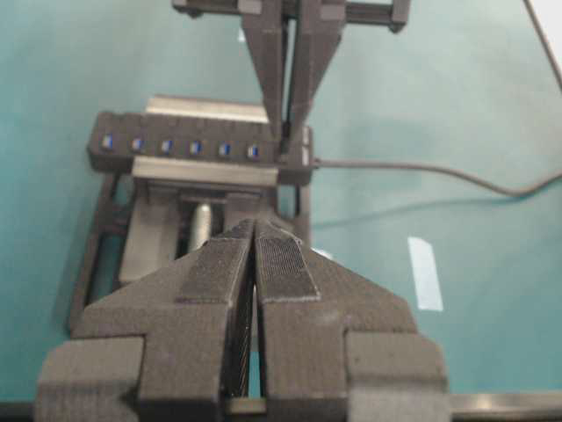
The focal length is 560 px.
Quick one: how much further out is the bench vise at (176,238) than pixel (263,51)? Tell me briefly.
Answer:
Roughly 9.1 centimetres.
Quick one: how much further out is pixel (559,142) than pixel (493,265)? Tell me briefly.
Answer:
Roughly 8.6 centimetres.
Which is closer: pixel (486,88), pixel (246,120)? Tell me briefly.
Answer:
It's pixel (246,120).
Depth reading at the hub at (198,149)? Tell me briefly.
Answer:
38.7 centimetres from the camera.
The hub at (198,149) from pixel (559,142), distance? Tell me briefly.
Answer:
Looks like 33.4 centimetres.
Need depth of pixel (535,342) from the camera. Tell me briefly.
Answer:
That's 38.3 centimetres.
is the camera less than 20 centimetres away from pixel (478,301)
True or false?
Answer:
false
